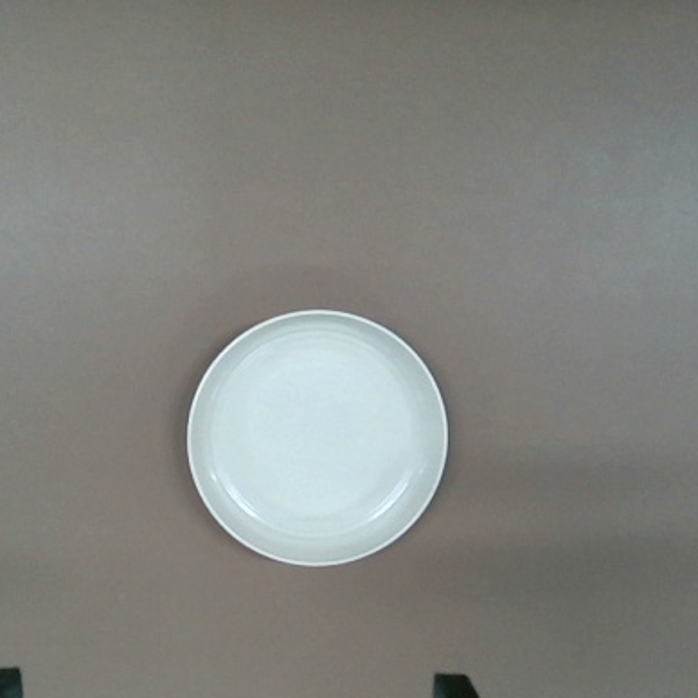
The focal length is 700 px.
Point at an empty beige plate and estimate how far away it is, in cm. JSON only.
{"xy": [317, 438], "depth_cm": 55.1}
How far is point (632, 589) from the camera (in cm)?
57.9
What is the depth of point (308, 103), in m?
0.511
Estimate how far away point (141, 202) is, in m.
0.522
